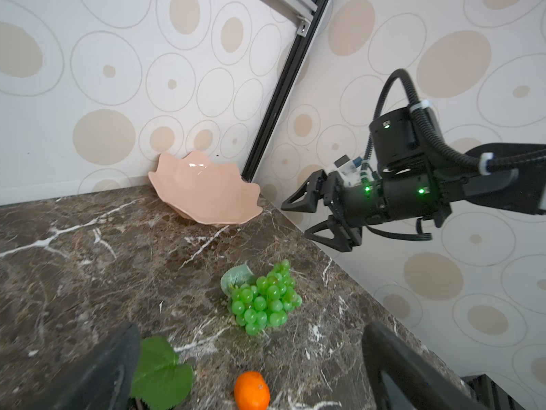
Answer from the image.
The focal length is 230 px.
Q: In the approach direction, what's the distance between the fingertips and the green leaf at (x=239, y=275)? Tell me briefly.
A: 10 in from the fingertips.
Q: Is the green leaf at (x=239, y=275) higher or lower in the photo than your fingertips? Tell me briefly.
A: The green leaf at (x=239, y=275) is higher in the photo.
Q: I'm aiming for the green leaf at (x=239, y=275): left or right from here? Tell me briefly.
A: Left, no doubt.
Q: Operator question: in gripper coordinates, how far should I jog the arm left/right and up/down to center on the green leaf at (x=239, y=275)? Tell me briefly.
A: Go 1 in left and 8 in down.
